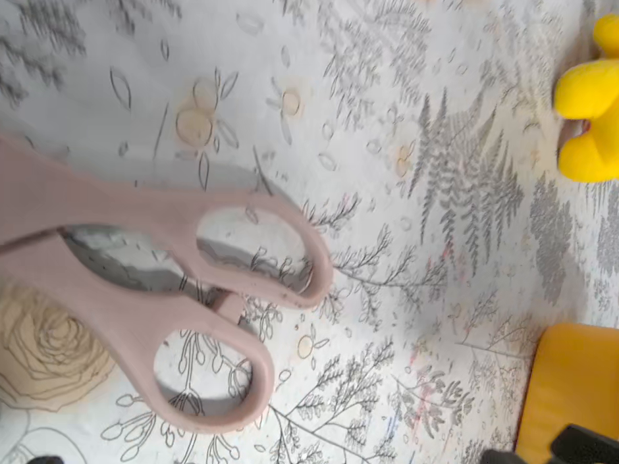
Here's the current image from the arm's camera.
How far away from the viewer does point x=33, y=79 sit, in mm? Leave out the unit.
97
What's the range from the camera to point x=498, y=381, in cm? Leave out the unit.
34.5
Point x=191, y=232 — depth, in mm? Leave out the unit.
134
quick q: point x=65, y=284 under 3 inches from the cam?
no
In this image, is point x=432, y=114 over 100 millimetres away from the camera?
yes
